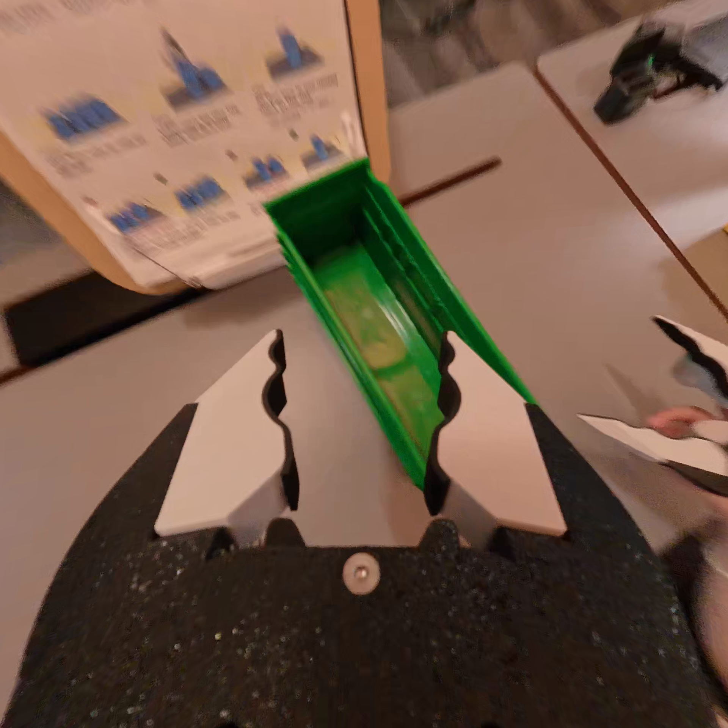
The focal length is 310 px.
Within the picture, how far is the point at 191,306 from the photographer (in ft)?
1.462

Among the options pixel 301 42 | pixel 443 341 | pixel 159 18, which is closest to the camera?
pixel 443 341

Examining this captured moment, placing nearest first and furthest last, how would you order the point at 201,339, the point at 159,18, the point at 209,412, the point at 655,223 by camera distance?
the point at 209,412
the point at 159,18
the point at 201,339
the point at 655,223

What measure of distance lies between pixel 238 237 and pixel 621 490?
57.5 cm

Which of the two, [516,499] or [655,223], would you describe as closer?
[516,499]

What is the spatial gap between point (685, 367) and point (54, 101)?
0.590 meters

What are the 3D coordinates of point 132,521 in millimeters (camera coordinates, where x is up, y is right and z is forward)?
(-31, -46, 61)

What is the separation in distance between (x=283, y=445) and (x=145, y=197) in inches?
13.02

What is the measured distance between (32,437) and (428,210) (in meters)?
0.644

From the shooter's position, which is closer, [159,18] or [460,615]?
[460,615]

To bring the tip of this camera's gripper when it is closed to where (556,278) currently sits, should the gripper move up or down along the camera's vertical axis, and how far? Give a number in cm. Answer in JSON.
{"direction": "up", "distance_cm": 11.8}

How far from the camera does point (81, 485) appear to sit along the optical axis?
1.276 feet

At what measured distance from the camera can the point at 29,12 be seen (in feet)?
0.649

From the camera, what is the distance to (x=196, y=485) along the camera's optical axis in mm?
68

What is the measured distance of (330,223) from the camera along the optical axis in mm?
322

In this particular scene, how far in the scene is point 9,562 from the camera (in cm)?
36.8

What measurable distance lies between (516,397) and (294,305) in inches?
15.75

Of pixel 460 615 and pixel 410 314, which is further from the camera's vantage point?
pixel 410 314

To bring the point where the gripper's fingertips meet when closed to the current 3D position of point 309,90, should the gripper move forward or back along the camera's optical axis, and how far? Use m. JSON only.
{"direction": "forward", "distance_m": 0.131}

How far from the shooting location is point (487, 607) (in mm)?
46

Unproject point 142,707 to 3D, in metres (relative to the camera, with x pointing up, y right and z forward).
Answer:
(-0.042, -0.027, 0.038)

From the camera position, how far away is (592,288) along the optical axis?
0.472m

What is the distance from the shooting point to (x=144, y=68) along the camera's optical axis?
23.4 centimetres

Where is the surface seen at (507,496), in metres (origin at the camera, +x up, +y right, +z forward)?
(-0.029, 0.031, 0.066)

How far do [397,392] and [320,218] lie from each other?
19.8 cm

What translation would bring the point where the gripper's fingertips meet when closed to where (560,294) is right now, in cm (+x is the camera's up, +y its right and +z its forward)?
(9.3, 30.2, 31.5)

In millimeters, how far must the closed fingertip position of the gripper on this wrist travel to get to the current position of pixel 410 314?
209
